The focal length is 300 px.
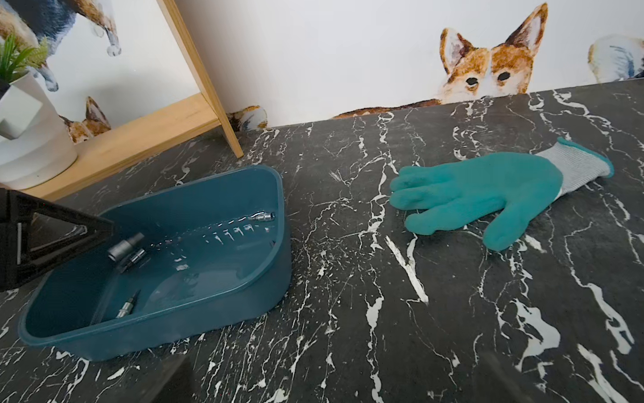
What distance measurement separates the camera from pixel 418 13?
17.48 inches

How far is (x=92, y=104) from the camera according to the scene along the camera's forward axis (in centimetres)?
66.7

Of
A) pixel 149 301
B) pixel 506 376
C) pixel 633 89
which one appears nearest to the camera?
pixel 506 376

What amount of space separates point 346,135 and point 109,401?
411 millimetres

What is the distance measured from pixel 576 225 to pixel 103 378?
0.47 meters

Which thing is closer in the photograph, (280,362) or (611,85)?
(280,362)

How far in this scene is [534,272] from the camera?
0.838 feet

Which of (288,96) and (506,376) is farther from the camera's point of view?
(288,96)

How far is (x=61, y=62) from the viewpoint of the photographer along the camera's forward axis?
615mm

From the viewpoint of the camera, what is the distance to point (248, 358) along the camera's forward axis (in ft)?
0.89

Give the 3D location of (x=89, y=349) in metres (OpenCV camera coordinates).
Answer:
(-0.205, 0.122, 0.275)

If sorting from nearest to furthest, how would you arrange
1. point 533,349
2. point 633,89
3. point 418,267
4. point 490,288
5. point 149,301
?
point 533,349
point 490,288
point 418,267
point 149,301
point 633,89

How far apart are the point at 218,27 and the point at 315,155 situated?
0.27 metres

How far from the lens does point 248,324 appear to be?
29.4 cm

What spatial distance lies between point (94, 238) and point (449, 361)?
33.7cm

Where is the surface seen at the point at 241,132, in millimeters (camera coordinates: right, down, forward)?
(-157, -126, 590)

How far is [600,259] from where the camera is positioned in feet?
0.82

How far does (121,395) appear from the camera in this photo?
0.28m

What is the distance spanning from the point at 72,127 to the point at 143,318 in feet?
2.26

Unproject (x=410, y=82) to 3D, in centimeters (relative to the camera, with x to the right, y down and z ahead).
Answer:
(15.3, -19.2, 50.8)

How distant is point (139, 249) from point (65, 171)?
0.651ft

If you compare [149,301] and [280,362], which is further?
[149,301]

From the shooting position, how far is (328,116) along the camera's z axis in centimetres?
57.8
